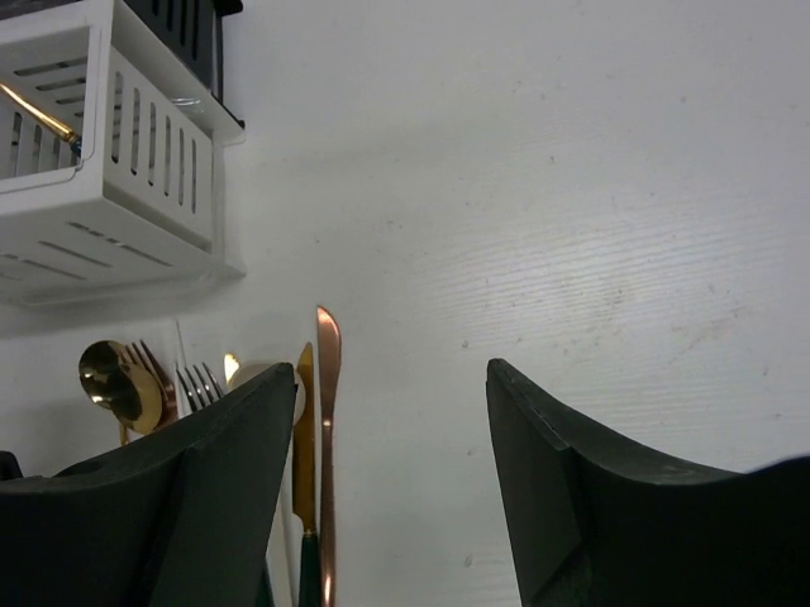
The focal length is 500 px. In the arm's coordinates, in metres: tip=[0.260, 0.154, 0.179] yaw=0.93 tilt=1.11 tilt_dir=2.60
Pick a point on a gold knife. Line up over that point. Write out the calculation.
Gold knife: at (305, 429)
Where the gripper would land: (453, 397)
Offset right in the image: about -0.093 m
Offset up in the image: about -0.018 m
Image right, in the arm's axes = (cos(yaw), sin(yaw)) = (cos(0.93), sin(0.93)) = (0.598, 0.802)
Image up, in the arm's axes = (-sin(yaw), cos(yaw)) = (-0.802, 0.598)
Move = offset right * image right + offset up * image up = -0.093 * (0.598, 0.802) + (-0.018) * (-0.802, 0.598) = (-0.041, -0.085) m
Goal = tip + move = (0.260, 0.154) + (-0.041, -0.085) = (0.219, 0.069) m
Distance to move = sqrt((-0.041)^2 + (-0.085)^2) = 0.094 m
Lined up to begin with (within 0.02 m)? 0.094 >= 0.02, so no
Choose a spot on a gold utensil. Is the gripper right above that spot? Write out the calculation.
Gold utensil: at (327, 328)
Where the gripper would land: (453, 397)
Offset right in the image: about -0.079 m
Offset up in the image: about 0.046 m
Image right, in the arm's axes = (cos(yaw), sin(yaw)) = (cos(0.93), sin(0.93)) = (0.598, 0.802)
Image up, in the arm's axes = (-sin(yaw), cos(yaw)) = (-0.802, 0.598)
Move = offset right * image right + offset up * image up = -0.079 * (0.598, 0.802) + 0.046 * (-0.802, 0.598) = (-0.084, -0.036) m
Goal = tip + move = (0.260, 0.154) + (-0.084, -0.036) = (0.176, 0.118) m
Distance to move = sqrt((-0.084)^2 + (-0.036)^2) = 0.091 m
Lined up (within 0.02 m)? 0.091 >= 0.02, so no
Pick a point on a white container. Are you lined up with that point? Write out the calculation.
White container: at (119, 215)
Where the gripper would land: (453, 397)
Offset right in the image: about -0.140 m
Offset up in the image: about 0.082 m
Image right, in the arm's axes = (cos(yaw), sin(yaw)) = (cos(0.93), sin(0.93)) = (0.598, 0.802)
Image up, in the arm's axes = (-sin(yaw), cos(yaw)) = (-0.802, 0.598)
Move = offset right * image right + offset up * image up = -0.140 * (0.598, 0.802) + 0.082 * (-0.802, 0.598) = (-0.149, -0.063) m
Goal = tip + move = (0.260, 0.154) + (-0.149, -0.063) = (0.111, 0.091) m
Distance to move = sqrt((-0.149)^2 + (-0.063)^2) = 0.162 m
Lined up (within 0.02 m)? 0.162 >= 0.02, so no
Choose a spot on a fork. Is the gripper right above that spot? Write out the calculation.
Fork: at (204, 392)
Where the gripper would land: (453, 397)
Offset right in the image: about -0.165 m
Offset up in the image: about 0.007 m
Image right, in the arm's axes = (cos(yaw), sin(yaw)) = (cos(0.93), sin(0.93)) = (0.598, 0.802)
Image up, in the arm's axes = (-sin(yaw), cos(yaw)) = (-0.802, 0.598)
Move = offset right * image right + offset up * image up = -0.165 * (0.598, 0.802) + 0.007 * (-0.802, 0.598) = (-0.104, -0.128) m
Goal = tip + move = (0.260, 0.154) + (-0.104, -0.128) = (0.156, 0.026) m
Distance to move = sqrt((-0.104)^2 + (-0.128)^2) = 0.165 m
Lined up (within 0.02 m)? 0.165 >= 0.02, so no
